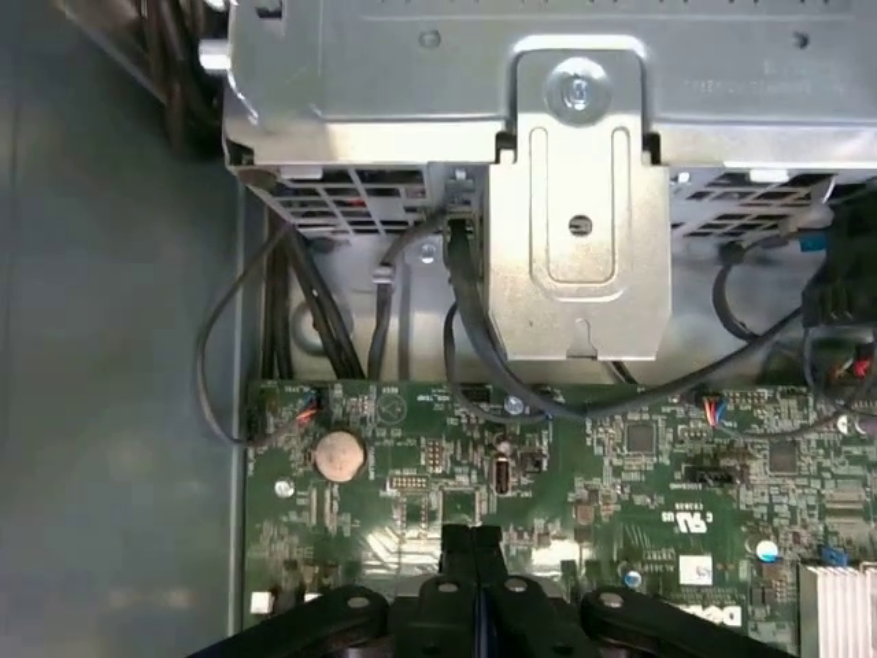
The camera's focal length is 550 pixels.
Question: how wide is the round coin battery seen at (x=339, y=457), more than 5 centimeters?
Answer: No.

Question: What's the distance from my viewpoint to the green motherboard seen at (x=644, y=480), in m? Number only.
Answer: 0.221

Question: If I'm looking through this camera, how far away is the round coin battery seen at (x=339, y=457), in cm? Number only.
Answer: 21.8

